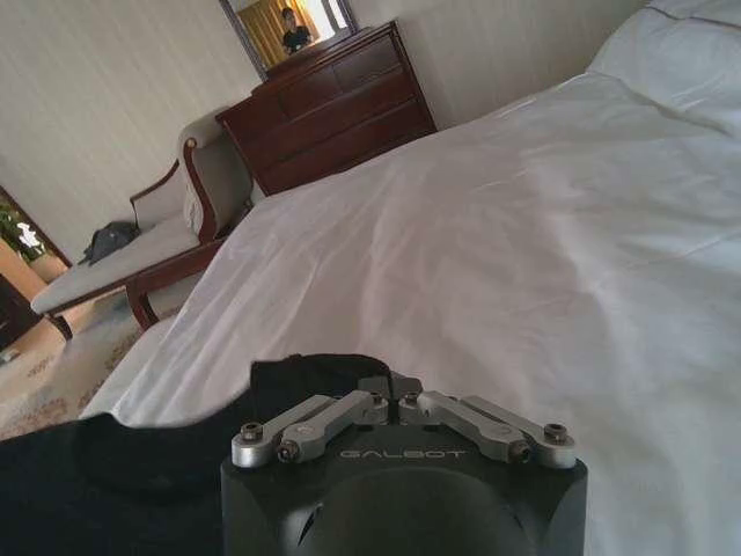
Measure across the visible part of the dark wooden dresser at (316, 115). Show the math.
True size ≈ 109.1 cm
Opposite edges: (239, 149), (414, 74)
Apparent size = √((414 - 239)² + (149 - 74)²) = 190 px
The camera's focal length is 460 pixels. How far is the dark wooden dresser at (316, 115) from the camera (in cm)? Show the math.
Distance from the camera = focal length · true size / apparent size = 460 · 109.1 / 190 = 264.1 cm
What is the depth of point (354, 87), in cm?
247.3
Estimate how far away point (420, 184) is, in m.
0.88
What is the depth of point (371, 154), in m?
2.65
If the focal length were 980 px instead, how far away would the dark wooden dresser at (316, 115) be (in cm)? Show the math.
Distance from the camera = focal length · true size / apparent size = 980 · 109.1 / 190 = 562.7 cm
